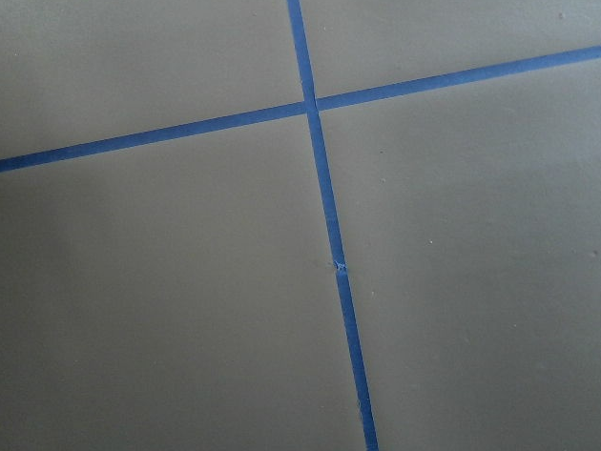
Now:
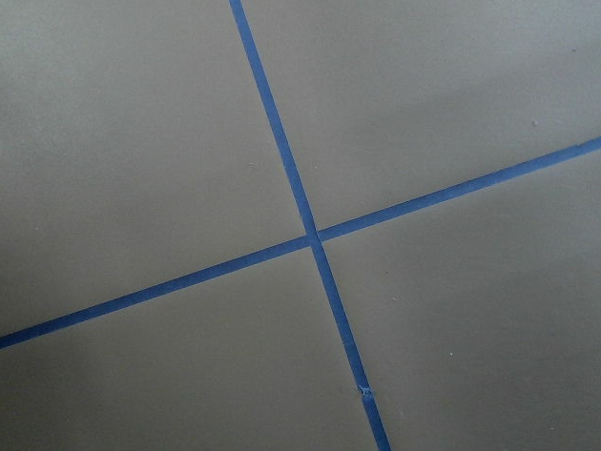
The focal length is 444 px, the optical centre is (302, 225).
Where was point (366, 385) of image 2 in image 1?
[342, 261]
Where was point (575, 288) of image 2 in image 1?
[566, 194]
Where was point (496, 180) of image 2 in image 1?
[510, 71]
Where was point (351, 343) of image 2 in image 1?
[333, 219]
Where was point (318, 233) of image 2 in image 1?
[316, 101]
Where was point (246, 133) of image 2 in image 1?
out of view
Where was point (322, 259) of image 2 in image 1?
[317, 129]
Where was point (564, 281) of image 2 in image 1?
[556, 185]
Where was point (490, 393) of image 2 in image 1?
[462, 284]
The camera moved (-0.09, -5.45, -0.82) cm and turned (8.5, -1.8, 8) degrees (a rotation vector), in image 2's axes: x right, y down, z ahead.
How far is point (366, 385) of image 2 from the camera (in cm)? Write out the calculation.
In image 1: (342, 261)
Lens distortion: small
Corrected for the turn = (342, 261) rotated by (-8.5, 1.8, -8) degrees = (367, 322)
Disparity in y = 322 - 385 = -63 px
Pixels from centre = 322 - 225 = 97 px
Depth = (focal length × move down - pixels from centre × move ahead) / disparity = (444 × (-5.45) - 97 × (-0.82)) / (-63) = (-2419.8 - (-79.54)) / (-63) = -2340.26 / (-63) = 37.1 cm
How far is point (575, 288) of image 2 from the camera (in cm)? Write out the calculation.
In image 1: (566, 194)
Lens distortion: small
Corrected for the turn = (566, 194) rotated by (-8.5, 1.8, -8) degrees = (581, 222)
Disparity in y = 222 - 288 = -66 px
Pixels from centre = 222 - 225 = -3 px
Depth = (focal length × move down - pixels from centre × move ahead) / disparity = (444 × (-5.45) - (-3) × (-0.82)) / (-66) = (-2419.8 - 2.46) / (-66) = -2422.26 / (-66) = 36.7 cm
